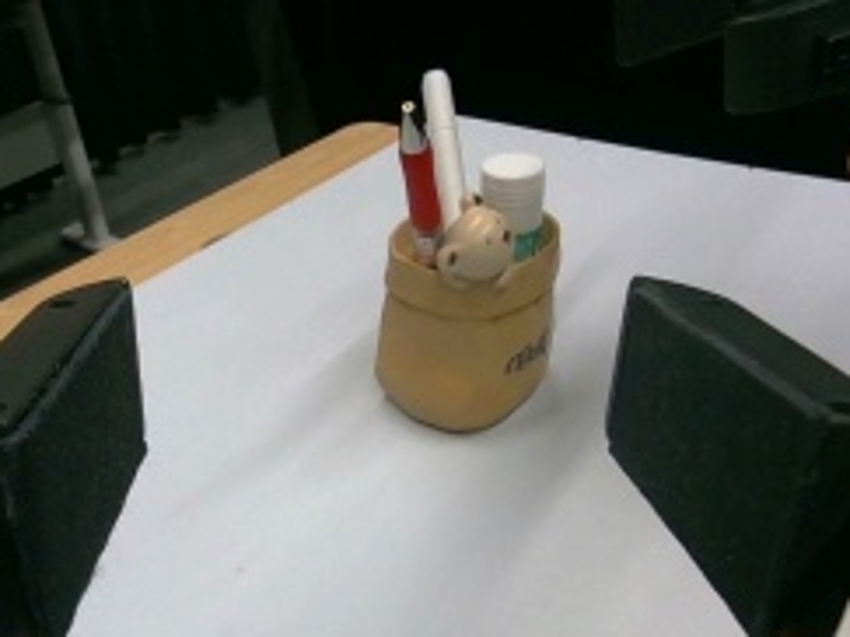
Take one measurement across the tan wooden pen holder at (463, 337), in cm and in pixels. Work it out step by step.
True size: about 7.4 cm
Opposite edges: (381, 310), (551, 327)
Size in pixels = sqrt((551 - 381)^2 + (327 - 310)^2) = 171 px
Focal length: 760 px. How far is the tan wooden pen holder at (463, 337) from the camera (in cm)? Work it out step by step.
Distance from the camera = focal length * true size / size in pixels = 760 * 7.4 / 171 = 32.9 cm
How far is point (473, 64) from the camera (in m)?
1.24
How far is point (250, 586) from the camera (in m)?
0.28
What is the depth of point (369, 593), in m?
0.28
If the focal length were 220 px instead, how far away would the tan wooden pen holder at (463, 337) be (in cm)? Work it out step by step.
Distance from the camera = focal length * true size / size in pixels = 220 * 7.4 / 171 = 9.5 cm
